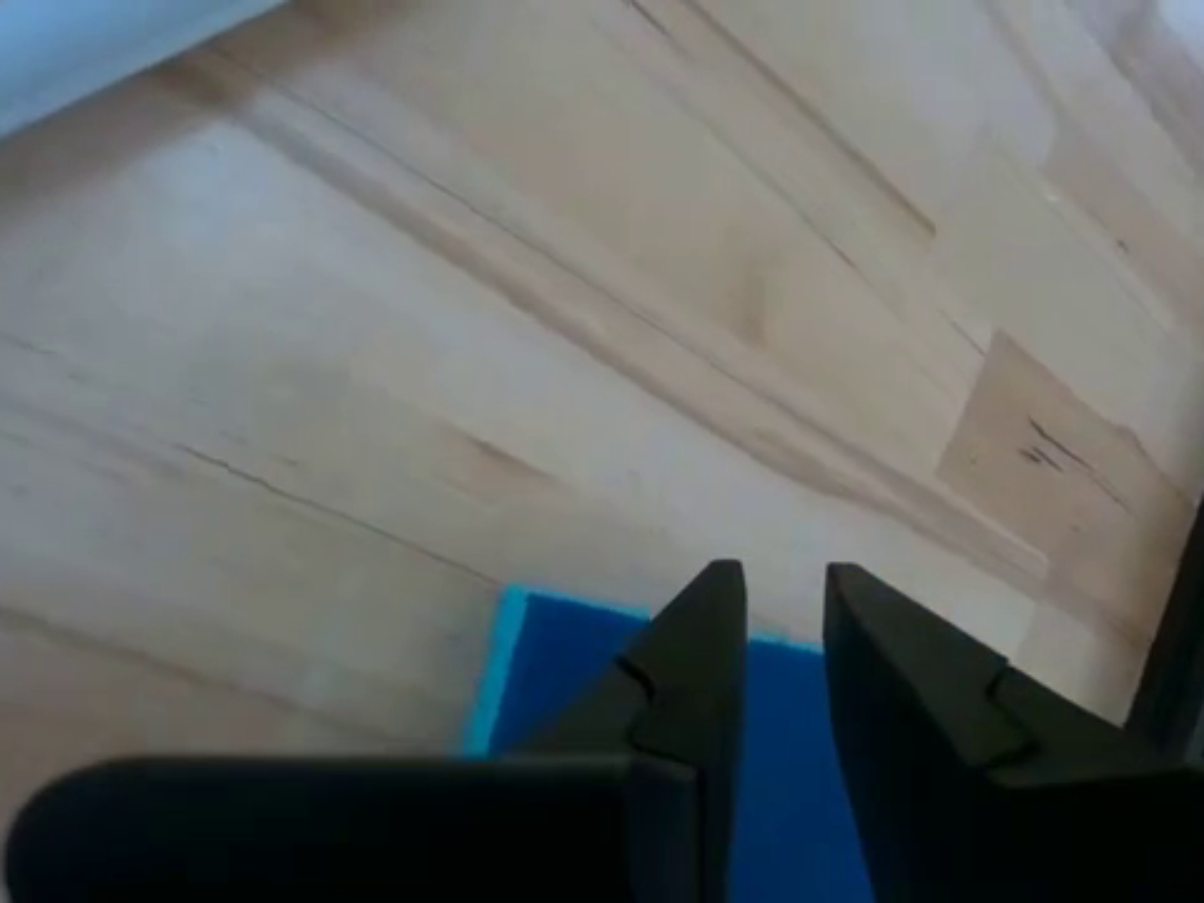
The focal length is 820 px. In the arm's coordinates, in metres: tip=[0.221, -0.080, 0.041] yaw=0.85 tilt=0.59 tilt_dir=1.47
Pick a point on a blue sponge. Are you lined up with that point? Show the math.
Blue sponge: pixel (563, 635)
Going straight down, the gripper lands at: (621, 541)
Gap right in the image ≈ -0.013 m
Gap up in the image ≈ -0.017 m
Image right, in the arm's axes = (cos(yaw), sin(yaw)) = (cos(0.85), sin(0.85)) = (0.660, 0.751)
Image up, in the arm's axes = (-sin(yaw), cos(yaw)) = (-0.751, 0.660)
Move = gap right × image right + gap up × image up = -0.013 × (0.660, 0.751) + (-0.017) × (-0.751, 0.660) = (0.004, -0.021) m
Goal = tip + move = (0.221, -0.080) + (0.004, -0.021) = (0.225, -0.101) m
Distance to move = √(0.004² + (-0.021)²) = 0.021 m
Lined up (within 0.02 m)? 0.021 ≥ 0.02, so no
